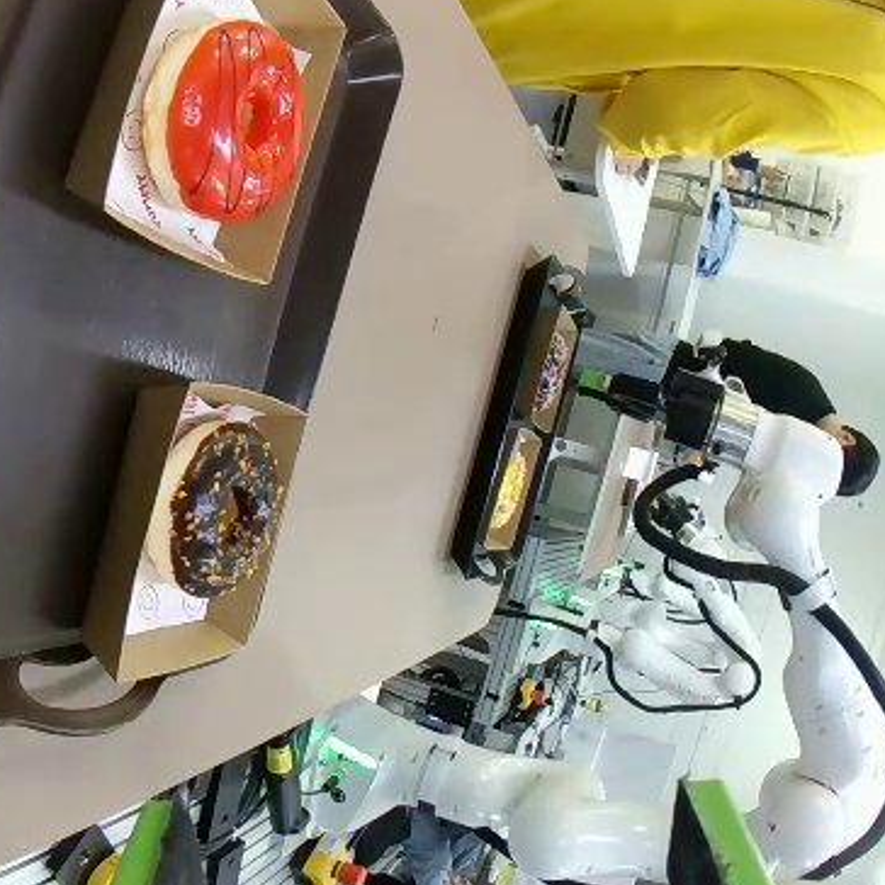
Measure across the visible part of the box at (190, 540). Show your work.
True size ≈ 15.1 cm
Edge pixels: (158, 675), (227, 387)
Apparent size = √((227 − 158)² + (675 − 387)²) = 296 px
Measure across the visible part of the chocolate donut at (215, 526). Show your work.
True size ≈ 8.9 cm
Edge pixels: (197, 593), (237, 423)
Apparent size = √((237 − 197)² + (593 − 423)²) = 175 px
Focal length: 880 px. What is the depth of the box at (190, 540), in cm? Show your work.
Depth = focal length × true size ÷ apparent size = 880 × 15.1 ÷ 296 = 44.9 cm
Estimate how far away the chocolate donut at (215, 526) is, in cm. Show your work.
Depth = focal length × true size ÷ apparent size = 880 × 8.9 ÷ 175 = 44.8 cm
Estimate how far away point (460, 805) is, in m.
1.15
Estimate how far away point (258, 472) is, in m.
0.47
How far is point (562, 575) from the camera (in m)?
2.92
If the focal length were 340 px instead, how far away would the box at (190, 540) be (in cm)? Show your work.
Depth = focal length × true size ÷ apparent size = 340 × 15.1 ÷ 296 = 17.3 cm
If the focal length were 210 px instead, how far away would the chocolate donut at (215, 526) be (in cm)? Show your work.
Depth = focal length × true size ÷ apparent size = 210 × 8.9 ÷ 175 = 10.7 cm
